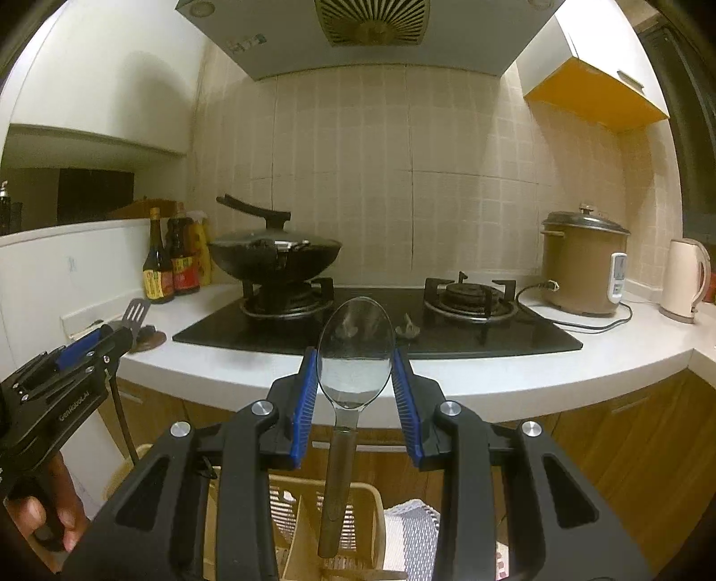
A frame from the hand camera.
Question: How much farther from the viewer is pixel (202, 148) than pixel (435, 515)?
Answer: 23.0 inches

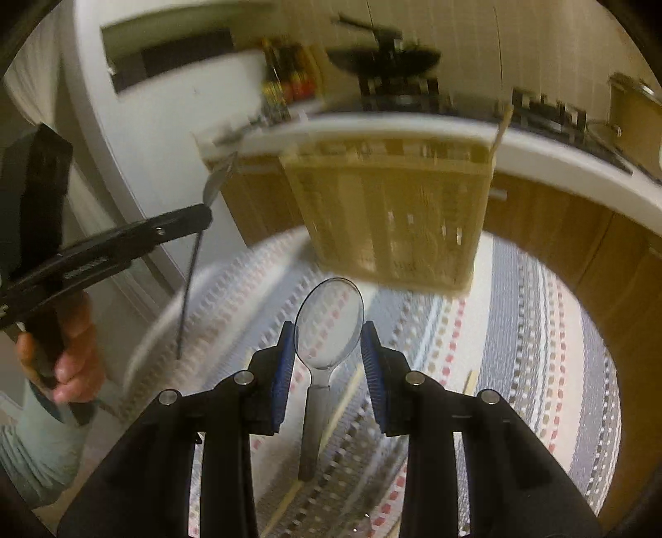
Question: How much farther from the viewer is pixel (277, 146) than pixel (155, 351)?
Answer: 8.5 inches

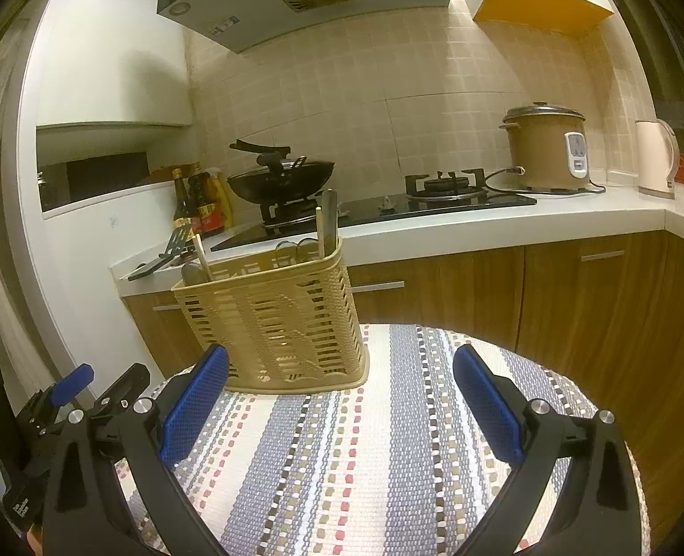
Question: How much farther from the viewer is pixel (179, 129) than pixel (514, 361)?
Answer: 27.5 inches

